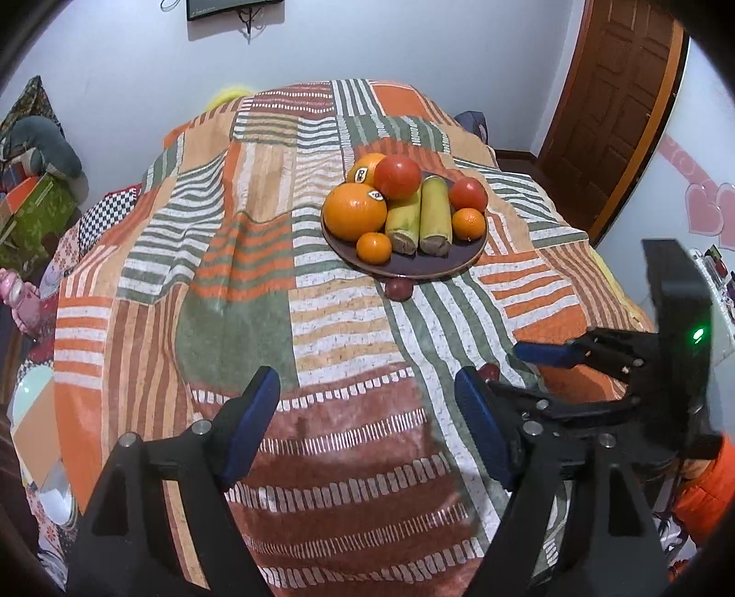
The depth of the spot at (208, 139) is 39.9 centimeters.
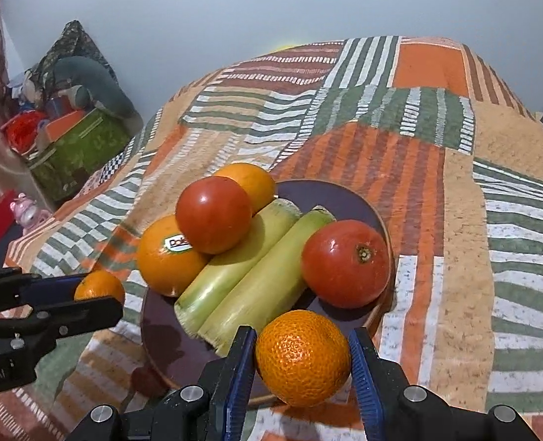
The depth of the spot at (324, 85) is 42.9 centimeters.
